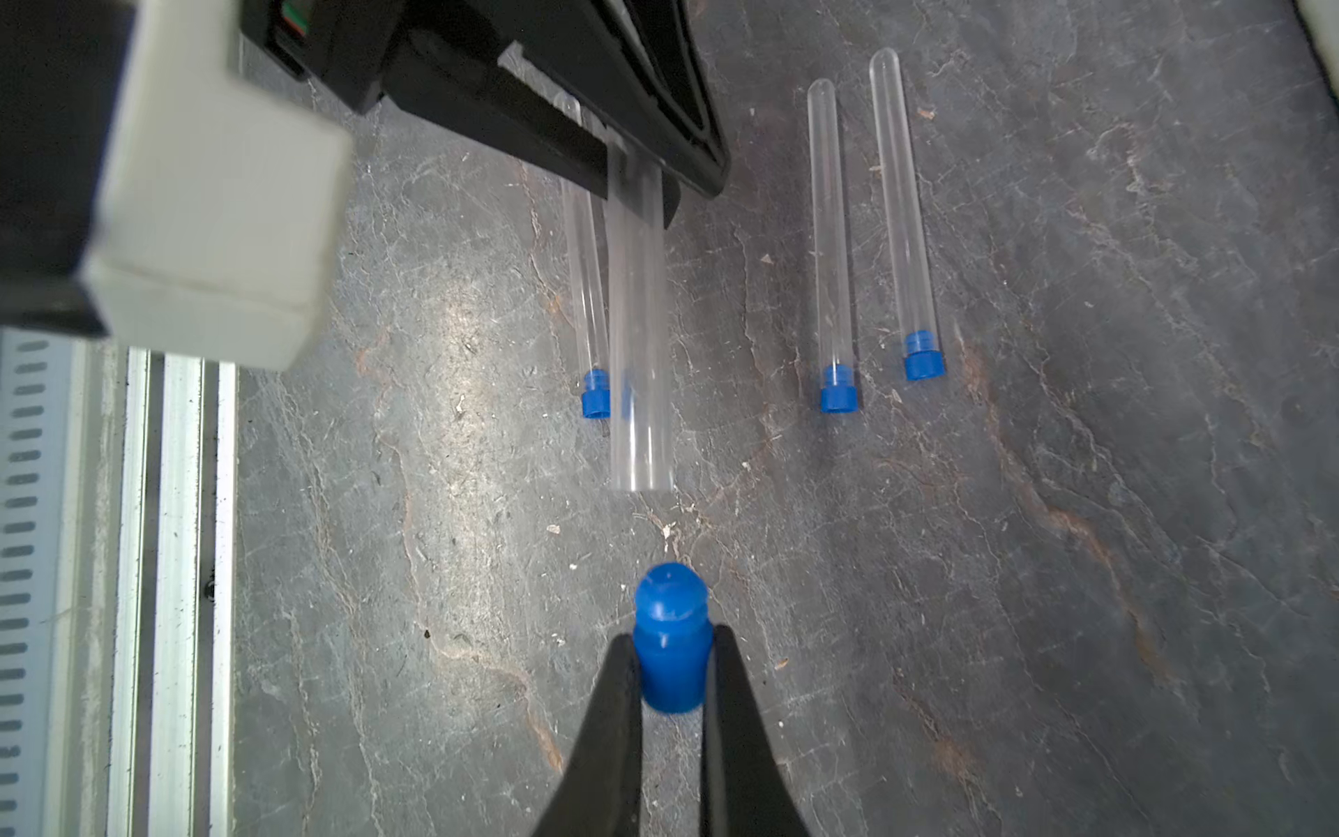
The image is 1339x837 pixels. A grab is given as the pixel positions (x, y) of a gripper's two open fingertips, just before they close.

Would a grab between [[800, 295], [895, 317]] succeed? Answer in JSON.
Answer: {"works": false, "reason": "misses"}

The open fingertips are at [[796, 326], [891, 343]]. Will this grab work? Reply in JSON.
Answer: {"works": false, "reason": "slips"}

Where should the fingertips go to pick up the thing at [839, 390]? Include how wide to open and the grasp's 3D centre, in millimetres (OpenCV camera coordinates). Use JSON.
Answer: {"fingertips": [[793, 367], [880, 422]], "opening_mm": 48, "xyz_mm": [86, -5, 226]}

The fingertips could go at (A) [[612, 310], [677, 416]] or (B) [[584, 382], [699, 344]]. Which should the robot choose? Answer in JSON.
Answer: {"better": "B", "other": "too_narrow"}

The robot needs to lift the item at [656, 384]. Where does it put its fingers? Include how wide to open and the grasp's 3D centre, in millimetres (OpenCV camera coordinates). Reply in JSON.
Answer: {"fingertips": [[584, 362], [704, 363]], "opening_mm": 40, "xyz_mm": [-5, -13, 156]}

